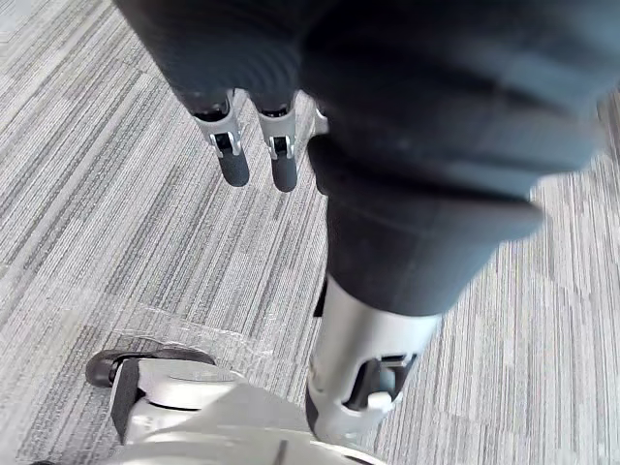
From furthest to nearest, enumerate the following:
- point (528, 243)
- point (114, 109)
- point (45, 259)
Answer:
point (528, 243) → point (114, 109) → point (45, 259)

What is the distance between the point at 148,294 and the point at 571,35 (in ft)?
2.027

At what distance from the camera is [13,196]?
499mm

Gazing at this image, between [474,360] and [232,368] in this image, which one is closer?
[232,368]

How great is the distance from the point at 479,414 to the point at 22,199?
3.537ft

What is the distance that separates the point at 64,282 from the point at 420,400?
0.759 metres

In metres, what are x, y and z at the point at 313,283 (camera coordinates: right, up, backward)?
(-0.013, -0.095, -0.664)

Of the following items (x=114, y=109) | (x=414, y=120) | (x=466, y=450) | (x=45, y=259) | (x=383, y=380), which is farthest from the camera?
(x=466, y=450)

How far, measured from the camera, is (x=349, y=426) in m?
0.123

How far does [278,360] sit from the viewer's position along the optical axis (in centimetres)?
58.7

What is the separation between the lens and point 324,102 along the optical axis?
5.7cm

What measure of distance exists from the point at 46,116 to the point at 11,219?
20.5cm

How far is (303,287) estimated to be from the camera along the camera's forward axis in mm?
652

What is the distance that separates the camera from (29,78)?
0.549 m

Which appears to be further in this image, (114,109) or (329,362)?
(114,109)

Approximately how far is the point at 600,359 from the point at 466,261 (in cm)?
142.3

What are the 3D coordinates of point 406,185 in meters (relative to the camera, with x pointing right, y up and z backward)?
(0.016, 0.010, -0.052)

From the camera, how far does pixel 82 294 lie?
500mm

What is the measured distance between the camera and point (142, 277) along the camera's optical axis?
53.8 centimetres

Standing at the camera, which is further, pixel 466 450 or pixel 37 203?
pixel 466 450

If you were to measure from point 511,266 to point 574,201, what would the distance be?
1.838ft

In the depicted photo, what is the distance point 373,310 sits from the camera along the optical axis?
0.236 feet

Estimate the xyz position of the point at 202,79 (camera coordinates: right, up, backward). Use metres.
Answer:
(-0.027, 0.037, -0.068)
